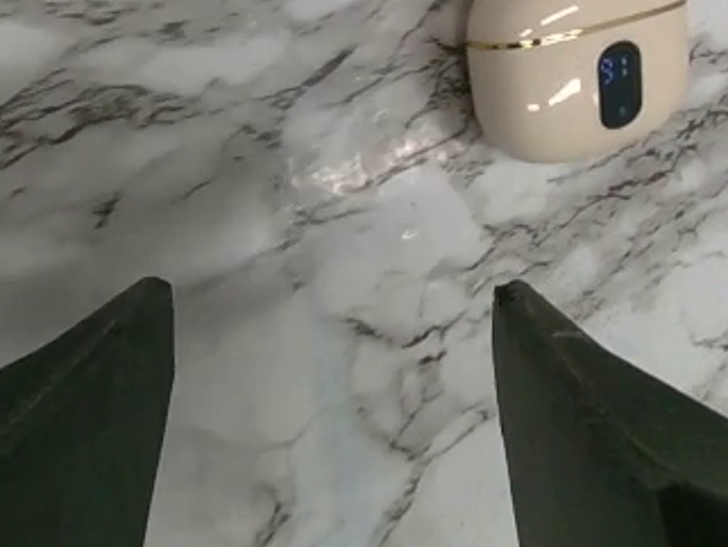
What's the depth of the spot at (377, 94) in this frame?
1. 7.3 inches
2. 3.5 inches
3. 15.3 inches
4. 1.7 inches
1.
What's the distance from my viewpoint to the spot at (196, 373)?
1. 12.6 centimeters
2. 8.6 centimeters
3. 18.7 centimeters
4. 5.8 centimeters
3.
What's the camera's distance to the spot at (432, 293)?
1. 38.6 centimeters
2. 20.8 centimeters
2.
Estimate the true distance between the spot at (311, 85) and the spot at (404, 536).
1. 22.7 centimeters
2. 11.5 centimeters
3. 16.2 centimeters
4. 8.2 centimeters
2.
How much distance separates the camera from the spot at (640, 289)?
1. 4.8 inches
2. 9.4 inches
2.
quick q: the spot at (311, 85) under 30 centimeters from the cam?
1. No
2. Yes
2.
